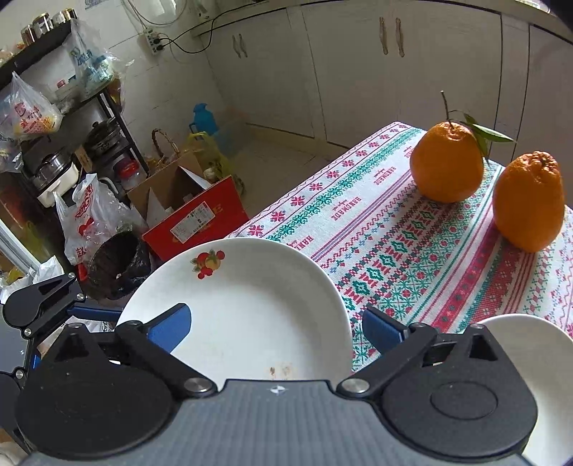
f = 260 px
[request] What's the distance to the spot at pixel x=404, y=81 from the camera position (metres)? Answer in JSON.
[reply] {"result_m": 0.710}
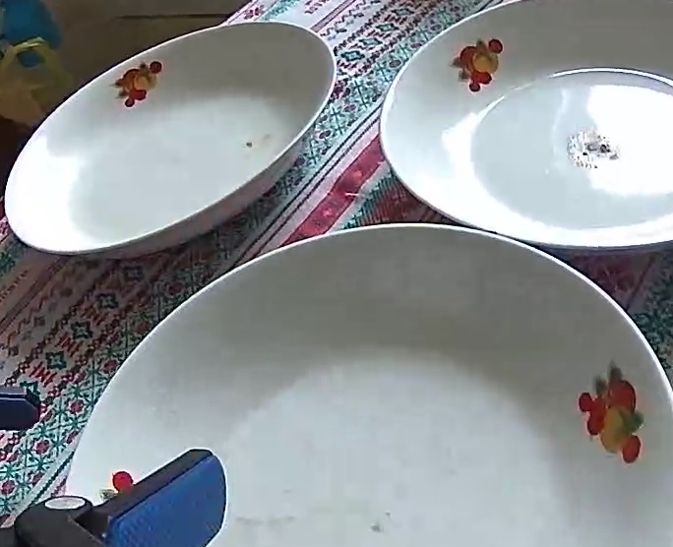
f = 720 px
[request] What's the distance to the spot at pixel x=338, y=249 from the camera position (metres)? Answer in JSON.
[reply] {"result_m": 0.255}
